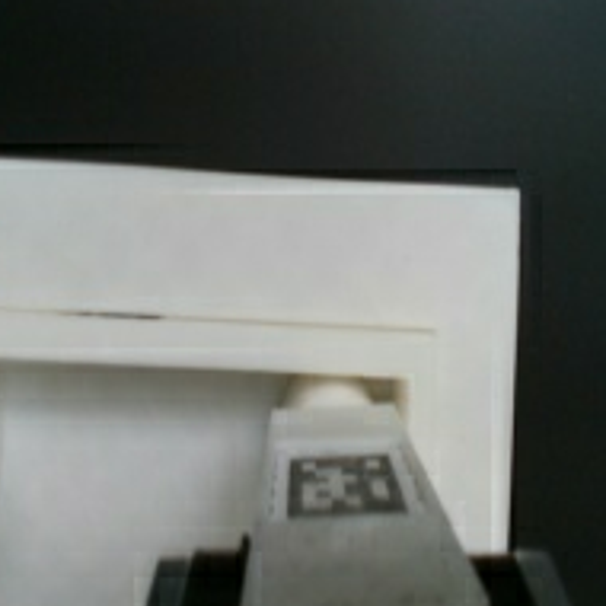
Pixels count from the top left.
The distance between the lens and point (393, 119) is 150 mm.
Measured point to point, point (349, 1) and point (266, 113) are 30 mm apart.
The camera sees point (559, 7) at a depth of 148 mm.
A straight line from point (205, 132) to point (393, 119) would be 56 mm long.
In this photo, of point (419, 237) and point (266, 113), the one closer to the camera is point (419, 237).
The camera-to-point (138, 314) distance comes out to 123 mm.
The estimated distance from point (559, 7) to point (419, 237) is 67 mm.
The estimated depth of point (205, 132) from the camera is 150 mm.
